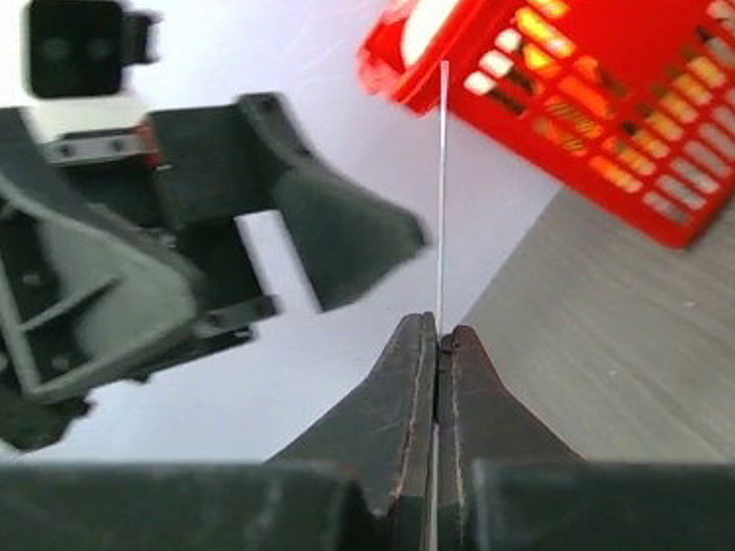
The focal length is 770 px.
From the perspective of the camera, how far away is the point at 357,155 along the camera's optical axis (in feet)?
2.608

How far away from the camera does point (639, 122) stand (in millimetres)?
473

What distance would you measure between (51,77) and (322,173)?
0.112 m

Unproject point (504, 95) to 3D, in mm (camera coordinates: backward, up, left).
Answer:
(-455, 109, -83)

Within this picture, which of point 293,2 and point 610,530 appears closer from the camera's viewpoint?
point 610,530

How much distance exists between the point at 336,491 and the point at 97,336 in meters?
0.226

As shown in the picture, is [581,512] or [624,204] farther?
[624,204]

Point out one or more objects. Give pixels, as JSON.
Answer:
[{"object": "card", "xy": [441, 197]}]

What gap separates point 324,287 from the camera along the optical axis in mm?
307

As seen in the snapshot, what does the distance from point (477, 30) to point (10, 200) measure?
27.2cm

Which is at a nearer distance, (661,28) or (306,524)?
(306,524)

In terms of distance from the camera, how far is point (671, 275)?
526 millimetres

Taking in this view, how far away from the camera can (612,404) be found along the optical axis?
506mm

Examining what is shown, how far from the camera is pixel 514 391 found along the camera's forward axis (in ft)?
2.049

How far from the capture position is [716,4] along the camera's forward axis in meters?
0.450

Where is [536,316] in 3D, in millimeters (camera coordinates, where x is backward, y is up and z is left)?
(-663, -36, -148)

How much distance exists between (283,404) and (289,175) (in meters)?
0.599

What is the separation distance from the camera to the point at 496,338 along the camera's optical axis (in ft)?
2.304
